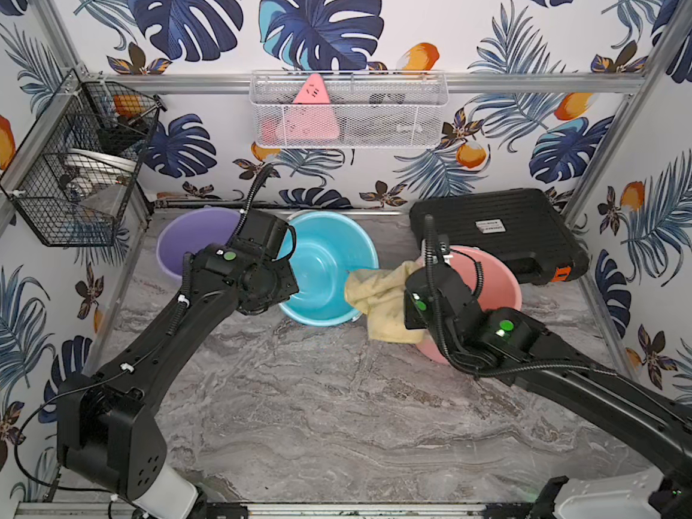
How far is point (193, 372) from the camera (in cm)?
94.7
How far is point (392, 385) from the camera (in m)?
0.93
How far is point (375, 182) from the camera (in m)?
1.20
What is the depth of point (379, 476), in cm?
82.1
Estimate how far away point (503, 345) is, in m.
0.51
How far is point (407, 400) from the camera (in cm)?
91.0
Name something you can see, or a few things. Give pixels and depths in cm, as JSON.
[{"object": "pink triangular item", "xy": [313, 121], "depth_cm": 89.0}, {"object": "black wire basket", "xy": [69, 182], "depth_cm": 85.0}, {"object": "black plastic tool case", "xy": [525, 224], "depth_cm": 111.9}]
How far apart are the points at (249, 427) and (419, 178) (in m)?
0.74
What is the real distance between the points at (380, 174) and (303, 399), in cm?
60.9
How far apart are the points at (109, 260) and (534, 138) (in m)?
1.09
